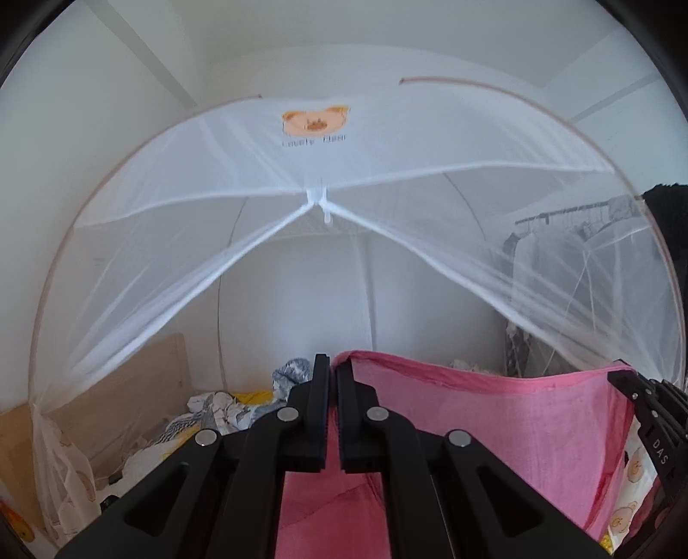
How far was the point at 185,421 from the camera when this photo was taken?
1023mm

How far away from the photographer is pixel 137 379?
100.2 centimetres

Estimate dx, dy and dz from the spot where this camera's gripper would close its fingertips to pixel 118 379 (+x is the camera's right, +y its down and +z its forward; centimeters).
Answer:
(-99.7, 35.6, 72.5)

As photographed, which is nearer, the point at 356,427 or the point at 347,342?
the point at 356,427

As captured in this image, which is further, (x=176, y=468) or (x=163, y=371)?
(x=163, y=371)

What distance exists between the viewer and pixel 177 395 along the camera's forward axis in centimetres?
131.7

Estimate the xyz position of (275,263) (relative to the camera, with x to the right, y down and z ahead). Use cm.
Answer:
(-30.7, -15.7, 132.3)

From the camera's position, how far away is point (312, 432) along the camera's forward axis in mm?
77

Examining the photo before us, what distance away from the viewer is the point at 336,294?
4.436 feet

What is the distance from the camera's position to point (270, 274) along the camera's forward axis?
52.50 inches

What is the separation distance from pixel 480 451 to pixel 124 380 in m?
1.38

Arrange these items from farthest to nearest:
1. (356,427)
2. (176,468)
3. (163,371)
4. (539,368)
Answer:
(163,371)
(539,368)
(356,427)
(176,468)

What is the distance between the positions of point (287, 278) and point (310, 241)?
0.22m

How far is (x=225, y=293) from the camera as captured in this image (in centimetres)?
135.6

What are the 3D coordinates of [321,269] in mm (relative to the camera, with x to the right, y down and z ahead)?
(-70, -123, 1336)

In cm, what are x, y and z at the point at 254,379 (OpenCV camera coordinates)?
(-46.4, 49.3, 141.6)

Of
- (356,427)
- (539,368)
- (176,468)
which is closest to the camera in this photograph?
(176,468)

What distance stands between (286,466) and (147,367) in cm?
145.8

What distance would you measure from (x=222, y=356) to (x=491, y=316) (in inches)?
63.74

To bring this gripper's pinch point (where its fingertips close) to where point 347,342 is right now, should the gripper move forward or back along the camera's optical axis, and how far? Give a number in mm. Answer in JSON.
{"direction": "forward", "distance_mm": 1248}

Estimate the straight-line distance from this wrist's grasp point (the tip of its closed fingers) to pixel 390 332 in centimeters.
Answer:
129.7

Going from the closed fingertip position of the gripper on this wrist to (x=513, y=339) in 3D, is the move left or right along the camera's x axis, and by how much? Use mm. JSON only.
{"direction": "right", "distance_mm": 1045}

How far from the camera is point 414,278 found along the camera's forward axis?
135.6cm

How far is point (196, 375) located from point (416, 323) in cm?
135.8

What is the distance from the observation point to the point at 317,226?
126.5 cm

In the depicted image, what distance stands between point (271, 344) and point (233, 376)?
329 mm

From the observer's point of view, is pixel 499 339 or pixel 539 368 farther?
pixel 499 339
